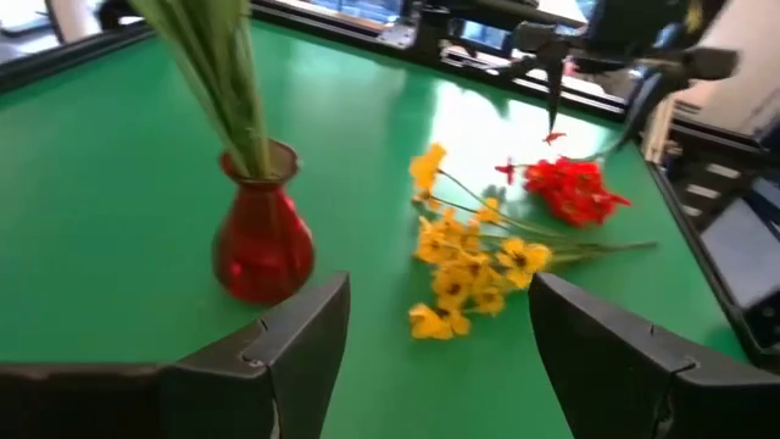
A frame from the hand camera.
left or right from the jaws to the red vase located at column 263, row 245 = left
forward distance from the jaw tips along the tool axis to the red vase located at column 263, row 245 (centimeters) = 12.0
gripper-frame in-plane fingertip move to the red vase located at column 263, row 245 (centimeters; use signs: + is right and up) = [-8.8, -3.8]
